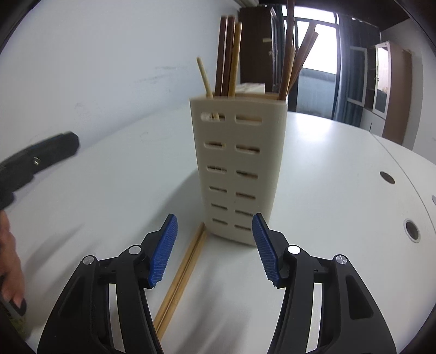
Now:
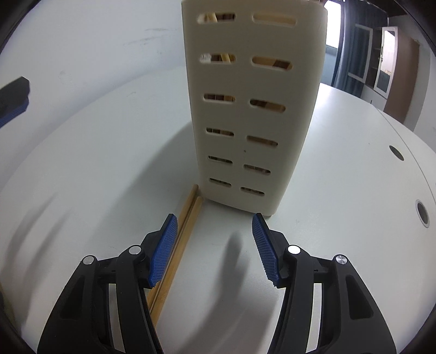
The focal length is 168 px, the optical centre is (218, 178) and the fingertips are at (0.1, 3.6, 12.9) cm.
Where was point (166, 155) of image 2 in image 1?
[179, 198]
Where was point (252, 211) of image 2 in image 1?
[246, 245]
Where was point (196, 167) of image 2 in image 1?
[202, 205]
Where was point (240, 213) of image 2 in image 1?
[238, 245]
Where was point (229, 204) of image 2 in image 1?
[229, 239]
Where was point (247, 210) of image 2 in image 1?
[242, 244]
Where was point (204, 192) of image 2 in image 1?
[208, 227]
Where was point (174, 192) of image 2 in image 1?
[184, 229]
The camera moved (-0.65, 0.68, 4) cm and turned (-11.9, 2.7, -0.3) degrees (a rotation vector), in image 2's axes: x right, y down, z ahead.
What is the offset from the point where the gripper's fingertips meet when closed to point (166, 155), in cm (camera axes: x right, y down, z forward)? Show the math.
In image 1: (179, 198)
Lens distortion: small
With the camera's turn undone = (179, 198) rotated by (11.9, -2.7, 0.3) degrees = (171, 163)
Shift in y = 163 - 155 = 8 px, too small to triangulate
Depth ≈ 19.9 cm
Right of the camera ≈ -6.4 cm
Down from the camera ≈ -2.8 cm
From the fingertips = (right, down, depth) - fingertips = (-6.4, -2.8, 19.9) - (0.1, 3.6, 12.9) = (-6.5, -6.4, 7.0) cm
Between the fingers? no
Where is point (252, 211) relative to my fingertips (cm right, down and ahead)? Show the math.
In image 1: (246, 245)
Lens distortion: too large to triangulate
Depth ≈ 13.5 cm
Right of the camera ≈ 2.8 cm
Down from the camera ≈ 2.8 cm
From the fingertips = (right, down, depth) - fingertips = (2.8, 2.8, 13.5) - (0.1, 3.6, 12.9) = (2.7, -0.8, 0.6) cm
Between the fingers? maybe
